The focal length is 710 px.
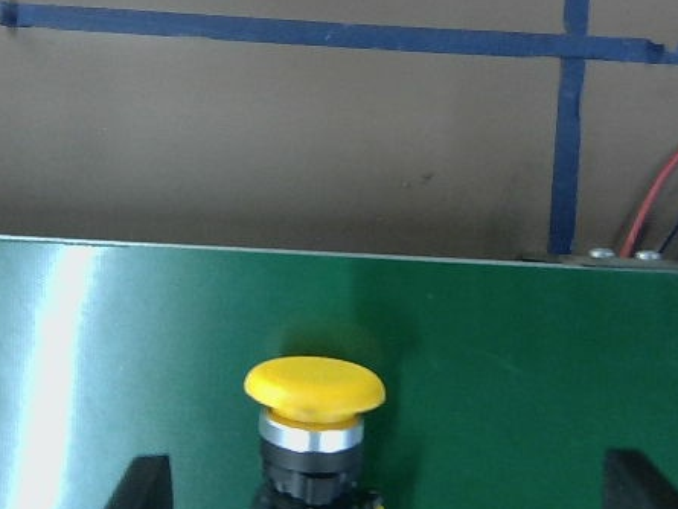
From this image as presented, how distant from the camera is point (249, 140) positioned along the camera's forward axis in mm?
292

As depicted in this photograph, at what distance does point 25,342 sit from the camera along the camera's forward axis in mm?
227

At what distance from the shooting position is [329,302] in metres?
0.222

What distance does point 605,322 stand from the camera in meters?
0.219

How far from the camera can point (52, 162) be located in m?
0.295

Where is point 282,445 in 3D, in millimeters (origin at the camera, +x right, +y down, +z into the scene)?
(-16, 55, 206)

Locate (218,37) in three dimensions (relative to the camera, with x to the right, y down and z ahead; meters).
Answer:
(-0.050, -0.091, 0.292)

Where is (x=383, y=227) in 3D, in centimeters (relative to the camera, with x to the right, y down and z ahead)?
(1.8, -1.1, 29.1)

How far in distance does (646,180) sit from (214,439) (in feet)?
0.642

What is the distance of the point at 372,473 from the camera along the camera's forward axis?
22.3 centimetres

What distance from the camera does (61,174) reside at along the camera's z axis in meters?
0.295

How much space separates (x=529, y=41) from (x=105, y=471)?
0.740 ft

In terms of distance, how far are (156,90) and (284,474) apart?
16.9 centimetres

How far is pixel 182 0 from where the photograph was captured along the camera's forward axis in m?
0.293

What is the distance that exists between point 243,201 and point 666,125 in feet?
0.575

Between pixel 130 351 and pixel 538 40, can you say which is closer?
pixel 130 351

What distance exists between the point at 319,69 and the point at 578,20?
0.108 m

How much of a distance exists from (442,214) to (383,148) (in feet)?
0.119

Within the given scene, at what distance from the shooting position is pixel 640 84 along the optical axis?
0.939ft

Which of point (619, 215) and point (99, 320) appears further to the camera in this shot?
point (619, 215)
